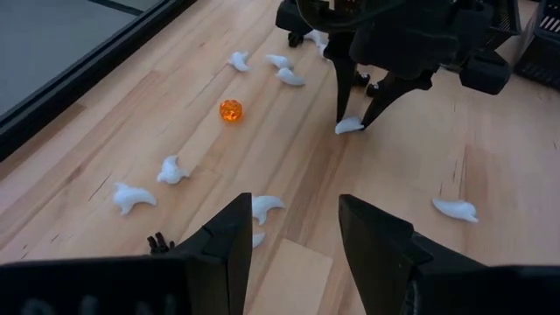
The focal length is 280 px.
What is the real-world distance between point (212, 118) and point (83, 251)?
0.155m

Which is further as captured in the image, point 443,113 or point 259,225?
point 443,113

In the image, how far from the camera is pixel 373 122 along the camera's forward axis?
0.295 metres

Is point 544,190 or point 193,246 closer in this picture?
point 193,246

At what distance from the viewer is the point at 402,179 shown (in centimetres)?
25.7

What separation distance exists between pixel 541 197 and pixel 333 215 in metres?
0.195

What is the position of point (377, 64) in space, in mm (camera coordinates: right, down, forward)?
(62, -62, 183)

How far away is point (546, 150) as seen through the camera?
28.6 centimetres

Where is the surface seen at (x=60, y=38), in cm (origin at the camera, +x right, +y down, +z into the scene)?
(-135.0, -74.6, 171.1)

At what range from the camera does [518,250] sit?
22.5 centimetres

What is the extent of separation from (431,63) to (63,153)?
0.306 meters

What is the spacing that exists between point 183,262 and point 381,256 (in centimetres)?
5.7

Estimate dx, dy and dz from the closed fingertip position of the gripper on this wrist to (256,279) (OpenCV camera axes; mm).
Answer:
(-28, 67, 94)

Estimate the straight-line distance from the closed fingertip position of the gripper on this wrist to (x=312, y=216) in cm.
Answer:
12.7

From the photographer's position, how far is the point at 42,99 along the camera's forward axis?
26.7 centimetres

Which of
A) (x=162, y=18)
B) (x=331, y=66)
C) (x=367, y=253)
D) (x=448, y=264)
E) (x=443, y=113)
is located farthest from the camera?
(x=162, y=18)

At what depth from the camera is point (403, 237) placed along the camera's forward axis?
0.073m

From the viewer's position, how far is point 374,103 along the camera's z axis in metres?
0.265

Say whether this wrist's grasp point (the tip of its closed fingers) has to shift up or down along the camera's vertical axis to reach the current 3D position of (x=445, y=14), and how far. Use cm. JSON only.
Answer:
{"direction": "up", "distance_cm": 10.3}

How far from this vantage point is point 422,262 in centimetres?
6.2

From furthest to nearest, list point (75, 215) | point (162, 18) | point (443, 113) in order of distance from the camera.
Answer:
point (162, 18)
point (443, 113)
point (75, 215)

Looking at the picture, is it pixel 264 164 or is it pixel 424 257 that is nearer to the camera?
pixel 424 257

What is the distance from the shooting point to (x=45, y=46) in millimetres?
1655

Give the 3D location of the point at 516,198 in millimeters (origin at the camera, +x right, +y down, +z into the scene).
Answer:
(212, 34, 253)

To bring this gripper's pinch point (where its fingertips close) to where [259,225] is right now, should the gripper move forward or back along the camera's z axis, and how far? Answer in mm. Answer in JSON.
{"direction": "forward", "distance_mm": 116}

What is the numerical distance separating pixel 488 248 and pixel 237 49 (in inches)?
13.00

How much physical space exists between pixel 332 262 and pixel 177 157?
16.2cm
